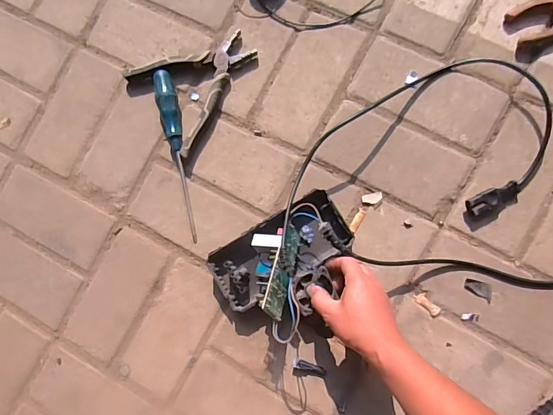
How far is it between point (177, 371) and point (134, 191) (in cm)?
26.5

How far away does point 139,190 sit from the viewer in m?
0.596

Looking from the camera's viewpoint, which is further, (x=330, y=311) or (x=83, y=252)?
(x=83, y=252)

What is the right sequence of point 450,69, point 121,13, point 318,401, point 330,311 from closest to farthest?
1. point 330,311
2. point 318,401
3. point 450,69
4. point 121,13

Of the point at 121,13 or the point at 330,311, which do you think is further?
the point at 121,13

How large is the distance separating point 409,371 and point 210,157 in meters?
0.378

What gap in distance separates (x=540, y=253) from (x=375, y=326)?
25.6 centimetres

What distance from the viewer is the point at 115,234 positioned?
0.589m

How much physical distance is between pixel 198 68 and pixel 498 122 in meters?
0.413

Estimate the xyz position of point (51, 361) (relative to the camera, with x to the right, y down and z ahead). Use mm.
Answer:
(-327, 226, 562)

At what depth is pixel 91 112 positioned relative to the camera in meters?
0.621

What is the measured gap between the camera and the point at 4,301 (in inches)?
23.06

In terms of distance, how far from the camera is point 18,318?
1.891ft

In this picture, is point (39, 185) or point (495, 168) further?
point (39, 185)

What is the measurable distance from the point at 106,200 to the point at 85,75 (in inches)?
7.77

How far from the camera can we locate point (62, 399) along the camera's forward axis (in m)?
0.555

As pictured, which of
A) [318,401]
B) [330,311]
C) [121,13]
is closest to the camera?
[330,311]

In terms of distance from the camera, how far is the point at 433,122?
570 millimetres

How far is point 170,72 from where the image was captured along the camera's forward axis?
0.607 m

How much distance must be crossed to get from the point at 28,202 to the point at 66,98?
0.169 metres

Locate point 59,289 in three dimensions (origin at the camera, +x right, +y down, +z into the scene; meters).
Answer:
(-0.321, 0.122, 0.580)

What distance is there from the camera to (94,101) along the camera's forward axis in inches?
24.53

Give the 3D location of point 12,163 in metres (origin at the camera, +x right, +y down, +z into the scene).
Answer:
(-0.408, -0.065, 0.621)
